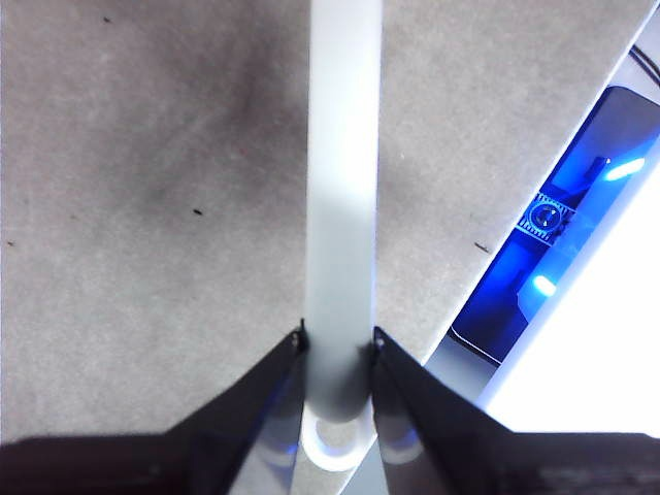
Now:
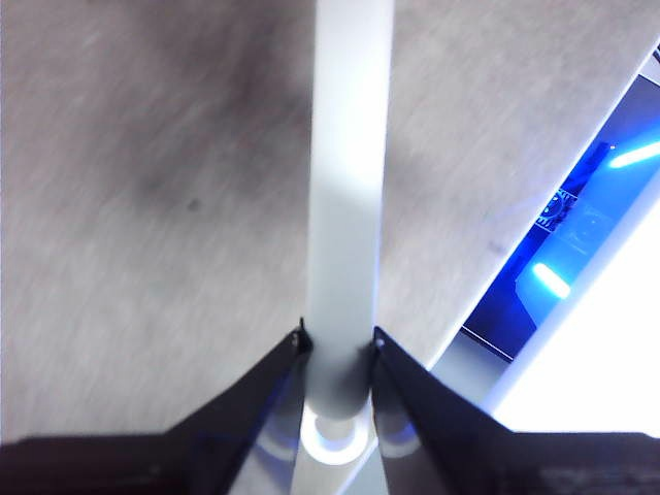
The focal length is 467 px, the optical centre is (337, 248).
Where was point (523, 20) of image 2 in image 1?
[500, 33]
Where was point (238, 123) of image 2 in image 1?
[239, 134]
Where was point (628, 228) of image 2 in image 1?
[610, 225]
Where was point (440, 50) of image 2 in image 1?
[425, 62]
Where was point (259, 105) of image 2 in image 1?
[258, 118]
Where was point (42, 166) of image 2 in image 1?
[56, 179]
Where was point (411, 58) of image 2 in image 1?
[398, 71]
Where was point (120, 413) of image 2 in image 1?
[125, 415]
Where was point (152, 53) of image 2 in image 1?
[159, 72]
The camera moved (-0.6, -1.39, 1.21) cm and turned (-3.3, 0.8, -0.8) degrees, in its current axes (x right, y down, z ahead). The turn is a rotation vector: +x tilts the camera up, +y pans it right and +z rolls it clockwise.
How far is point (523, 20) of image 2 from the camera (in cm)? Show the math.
In image 1: (500, 33)
Lens distortion: small
Without the rotation = (500, 33) rotated by (3.3, -0.8, 0.8) degrees = (501, 3)
Parallax in x = 501 - 523 = -22 px
Pixels from centre = 501 - 337 = 164 px
Depth = (focal length × move right - pixels from centre × move ahead) / parallax = (467 × (-0.6) - 164 × 1.21) / (-22) = (-280.2 - 198.44) / (-22) = -478.64 / (-22) = 21.8 cm
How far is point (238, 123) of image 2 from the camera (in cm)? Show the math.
In image 1: (239, 134)
Lens distortion: small
Without the rotation = (239, 134) rotated by (3.3, -0.8, 0.8) degrees = (232, 103)
Parallax in y = 103 - 123 = -20 px
Pixels from centre = 103 - 248 = -145 px
Depth = (focal length × move down - pixels from centre × move ahead) / parallax = (467 × (-1.39) - (-145) × 1.21) / (-20) = (-649.13 - (-175.45)) / (-20) = -473.68 / (-20) = 23.7 cm
